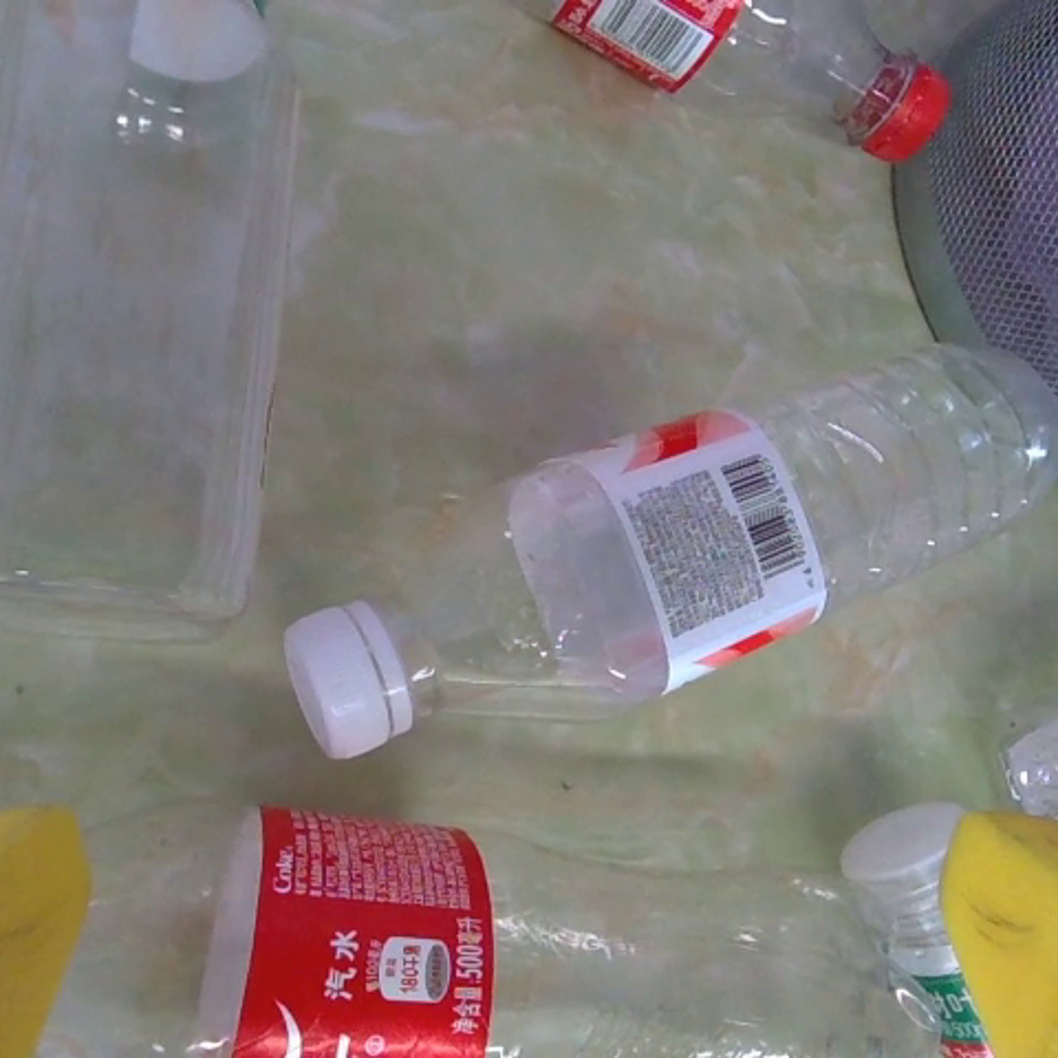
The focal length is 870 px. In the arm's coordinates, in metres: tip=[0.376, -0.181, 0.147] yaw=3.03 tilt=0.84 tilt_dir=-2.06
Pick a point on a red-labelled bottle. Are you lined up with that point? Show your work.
Red-labelled bottle: at (351, 937)
Going straight down, the gripper lands at: (308, 771)
Error right in the image ~ 0.000 m
Error up in the image ~ -0.027 m
Image right, in the arm's axes = (cos(yaw), sin(yaw)) = (cos(3.03), sin(3.03)) = (-0.994, 0.111)
Image up, in the arm's axes = (-sin(yaw), cos(yaw)) = (-0.111, -0.994)
Move = error right * image right + error up * image up = 0.000 * (-0.994, 0.111) + (-0.027) * (-0.111, -0.994) = (0.003, 0.027) m
Target = tip + move = (0.376, -0.181) + (0.003, 0.027) = (0.379, -0.154) m
Length of the move = sqrt(0.003**2 + 0.027**2) = 0.027 m
Lined up (within 0.02 m)? 0.027 >= 0.02, so no
